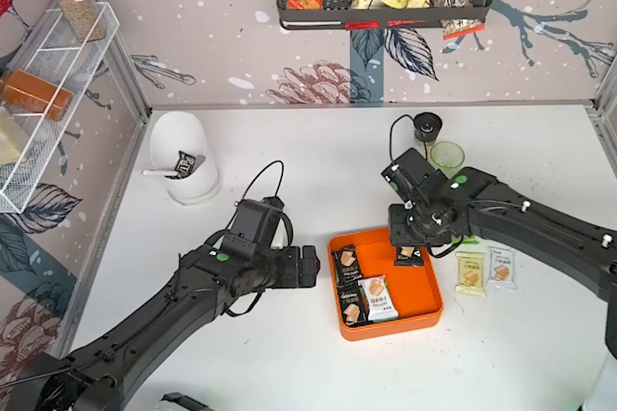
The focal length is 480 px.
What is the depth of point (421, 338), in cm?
86.0
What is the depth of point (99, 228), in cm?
106.5
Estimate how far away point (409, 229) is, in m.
0.758
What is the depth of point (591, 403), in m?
0.633
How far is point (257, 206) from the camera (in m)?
0.676
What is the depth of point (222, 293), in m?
0.576
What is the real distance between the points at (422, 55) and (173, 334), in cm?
83.7
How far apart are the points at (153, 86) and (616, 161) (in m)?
1.148
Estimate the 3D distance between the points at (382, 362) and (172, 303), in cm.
44.6
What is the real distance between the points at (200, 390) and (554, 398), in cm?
58.7
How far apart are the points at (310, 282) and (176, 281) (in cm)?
24.0
